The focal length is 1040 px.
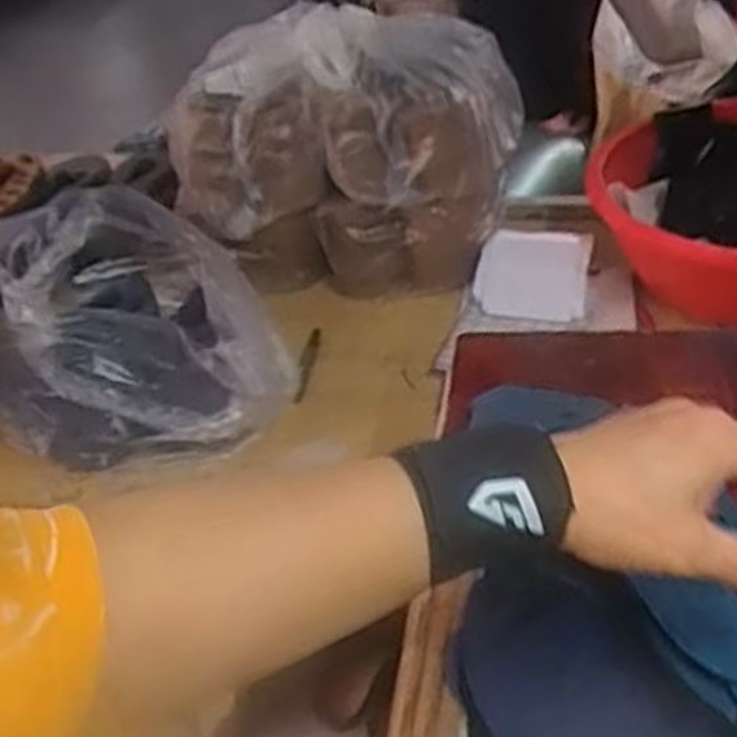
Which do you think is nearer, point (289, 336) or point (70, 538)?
point (70, 538)

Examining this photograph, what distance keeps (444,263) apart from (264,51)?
1.095 ft

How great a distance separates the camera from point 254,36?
4.472 ft

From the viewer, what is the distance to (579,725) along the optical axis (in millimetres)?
440

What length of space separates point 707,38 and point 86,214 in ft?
6.444

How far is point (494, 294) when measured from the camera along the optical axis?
122.7 cm

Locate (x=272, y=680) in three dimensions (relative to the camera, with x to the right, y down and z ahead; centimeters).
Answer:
(-11.6, 38.1, 126.5)

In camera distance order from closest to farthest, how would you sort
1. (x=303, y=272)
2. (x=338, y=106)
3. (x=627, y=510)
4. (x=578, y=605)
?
(x=627, y=510)
(x=578, y=605)
(x=338, y=106)
(x=303, y=272)

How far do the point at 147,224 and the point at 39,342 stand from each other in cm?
21.3

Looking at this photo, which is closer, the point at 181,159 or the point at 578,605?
the point at 578,605

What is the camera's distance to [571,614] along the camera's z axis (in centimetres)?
50.0

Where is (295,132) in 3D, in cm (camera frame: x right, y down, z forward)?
(-8.1, -26.7, 120.1)

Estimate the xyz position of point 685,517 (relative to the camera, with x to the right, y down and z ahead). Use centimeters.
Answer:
(11.6, 5.4, 37.0)

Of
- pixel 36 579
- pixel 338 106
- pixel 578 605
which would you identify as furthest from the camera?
pixel 338 106

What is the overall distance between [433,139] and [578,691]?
82.4cm

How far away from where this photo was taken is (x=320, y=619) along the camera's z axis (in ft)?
1.226

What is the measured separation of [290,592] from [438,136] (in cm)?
88.3

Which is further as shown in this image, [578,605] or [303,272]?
[303,272]

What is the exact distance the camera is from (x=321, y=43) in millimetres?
1220

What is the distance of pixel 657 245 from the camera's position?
43.29 inches

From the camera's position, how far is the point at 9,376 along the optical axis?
113.0cm

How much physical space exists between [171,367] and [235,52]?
1.544 ft

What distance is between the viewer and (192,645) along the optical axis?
36.8 cm
